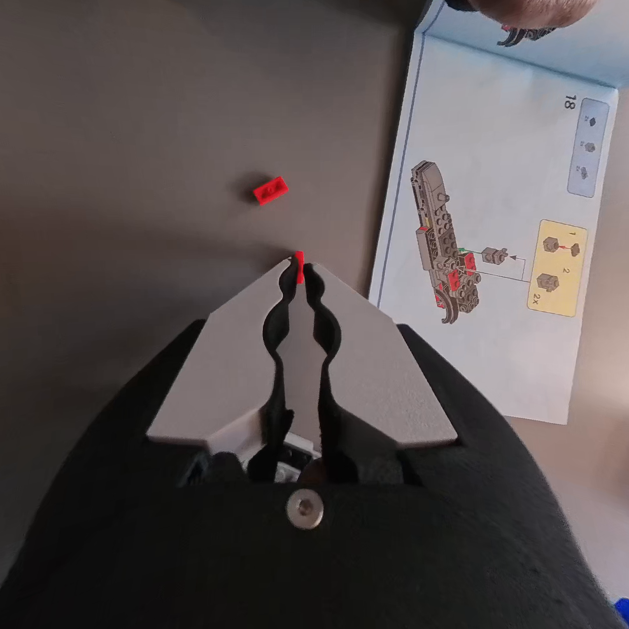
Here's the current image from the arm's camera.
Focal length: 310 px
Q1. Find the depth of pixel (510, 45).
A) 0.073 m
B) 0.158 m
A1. B

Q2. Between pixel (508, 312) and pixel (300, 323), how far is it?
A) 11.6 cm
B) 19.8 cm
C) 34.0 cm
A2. A

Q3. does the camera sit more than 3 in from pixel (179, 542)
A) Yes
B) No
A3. B

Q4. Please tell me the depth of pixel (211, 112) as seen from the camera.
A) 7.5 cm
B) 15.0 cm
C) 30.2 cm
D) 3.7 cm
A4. B

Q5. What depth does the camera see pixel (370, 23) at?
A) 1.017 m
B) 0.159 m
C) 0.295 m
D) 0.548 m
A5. B

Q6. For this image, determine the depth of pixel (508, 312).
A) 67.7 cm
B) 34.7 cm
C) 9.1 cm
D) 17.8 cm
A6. D

